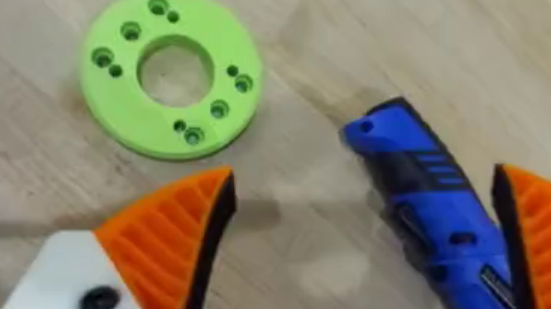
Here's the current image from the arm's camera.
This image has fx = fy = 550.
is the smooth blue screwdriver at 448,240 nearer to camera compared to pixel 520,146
Yes.
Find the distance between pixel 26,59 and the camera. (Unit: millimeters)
293 mm.
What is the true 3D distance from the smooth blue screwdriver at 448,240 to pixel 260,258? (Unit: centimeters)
10.5 cm.
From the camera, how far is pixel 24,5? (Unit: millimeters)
296 mm.
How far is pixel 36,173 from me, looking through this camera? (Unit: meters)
0.289 m.
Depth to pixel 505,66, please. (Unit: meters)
0.362 m.
